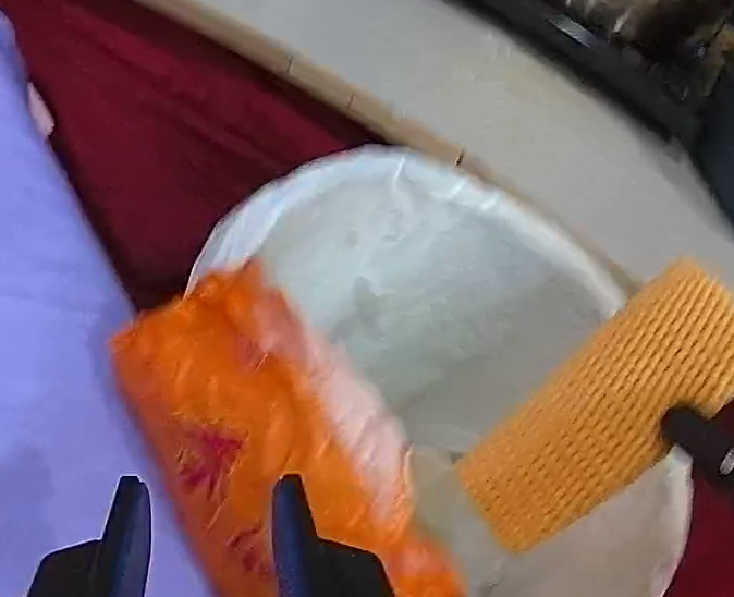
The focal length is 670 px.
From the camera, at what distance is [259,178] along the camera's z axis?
0.53 meters

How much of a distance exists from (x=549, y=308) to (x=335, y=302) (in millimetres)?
126

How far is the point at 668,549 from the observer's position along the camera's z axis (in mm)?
268

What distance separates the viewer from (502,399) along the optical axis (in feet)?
1.39

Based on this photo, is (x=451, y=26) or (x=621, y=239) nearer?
(x=621, y=239)

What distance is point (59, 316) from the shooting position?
0.824ft

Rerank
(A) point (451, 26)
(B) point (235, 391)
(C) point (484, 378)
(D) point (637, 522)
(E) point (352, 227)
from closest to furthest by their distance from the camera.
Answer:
(B) point (235, 391), (D) point (637, 522), (E) point (352, 227), (C) point (484, 378), (A) point (451, 26)

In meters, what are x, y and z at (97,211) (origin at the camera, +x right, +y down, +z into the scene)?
(-0.280, -0.093, 0.660)

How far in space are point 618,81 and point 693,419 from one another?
14.17 inches

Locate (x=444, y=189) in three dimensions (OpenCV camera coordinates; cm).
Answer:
(4.3, -5.8, 35.8)

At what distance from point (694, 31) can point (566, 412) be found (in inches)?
17.33

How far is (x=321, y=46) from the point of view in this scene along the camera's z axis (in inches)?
15.57

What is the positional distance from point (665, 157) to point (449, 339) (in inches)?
10.16

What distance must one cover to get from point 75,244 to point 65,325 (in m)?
0.04

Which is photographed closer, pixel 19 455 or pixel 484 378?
pixel 19 455

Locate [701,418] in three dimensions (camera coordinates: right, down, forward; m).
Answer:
(0.127, 0.042, 0.226)

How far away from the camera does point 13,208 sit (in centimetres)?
27.4

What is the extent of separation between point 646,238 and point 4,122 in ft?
1.26

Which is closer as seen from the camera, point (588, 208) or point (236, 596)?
point (236, 596)

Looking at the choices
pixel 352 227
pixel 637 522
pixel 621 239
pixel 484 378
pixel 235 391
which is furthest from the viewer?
pixel 484 378

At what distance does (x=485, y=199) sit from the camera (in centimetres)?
36.5

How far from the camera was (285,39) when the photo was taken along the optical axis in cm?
38.5

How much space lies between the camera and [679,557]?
269 millimetres
